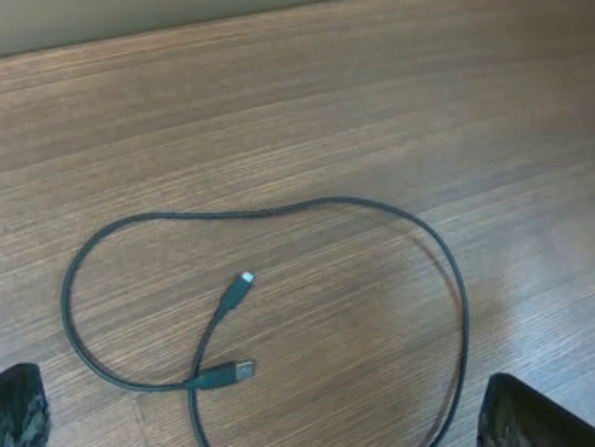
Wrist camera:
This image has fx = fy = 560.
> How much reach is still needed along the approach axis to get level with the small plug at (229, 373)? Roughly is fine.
The fingertips would draw even with the small plug at (229, 373) after a forward move of 0.22 metres.
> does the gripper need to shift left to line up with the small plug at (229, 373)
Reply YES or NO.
YES
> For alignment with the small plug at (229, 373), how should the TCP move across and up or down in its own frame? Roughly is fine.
The in-plane displacement from the gripper axis to the small plug at (229, 373) amounts to 0.03 metres to the left and 0.20 metres down.
